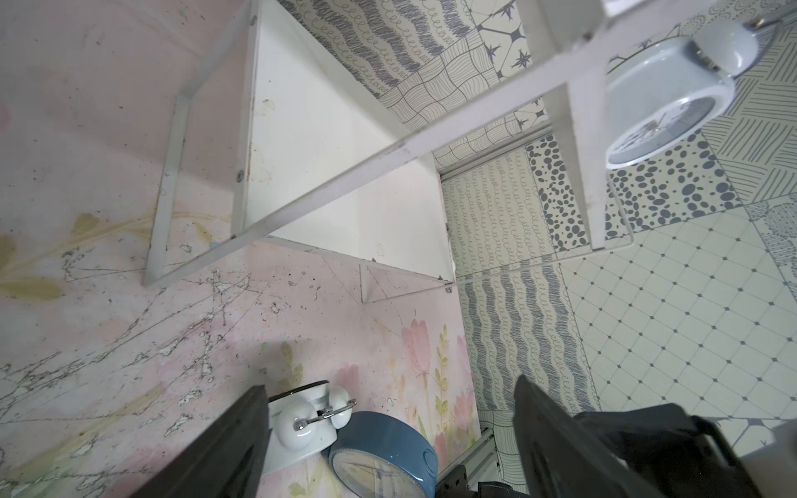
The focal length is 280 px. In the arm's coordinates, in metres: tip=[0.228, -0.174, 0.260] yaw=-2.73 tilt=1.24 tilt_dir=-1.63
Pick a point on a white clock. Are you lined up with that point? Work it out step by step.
White clock: pixel (671, 89)
Where the gripper would land, going straight down: (145, 410)
Gap right in the picture: about 0.115 m
Gap up in the picture: about 0.171 m
Picture right, in the arm's axes = (cos(yaw), sin(yaw)) = (cos(-2.73), sin(-2.73)) = (-0.916, -0.400)
Picture up, in the arm's axes = (-sin(yaw), cos(yaw)) = (0.400, -0.916)
Move = gap right * picture right + gap up * picture up = 0.115 * (-0.916, -0.400) + 0.171 * (0.400, -0.916) = (-0.037, -0.203) m
New position = tip + move = (0.228, -0.174) + (-0.037, -0.203) = (0.191, -0.377) m
Distance to move = sqrt((-0.037)^2 + (-0.203)^2) = 0.206 m
Lined up (within 0.02 m)? 0.206 >= 0.02, so no
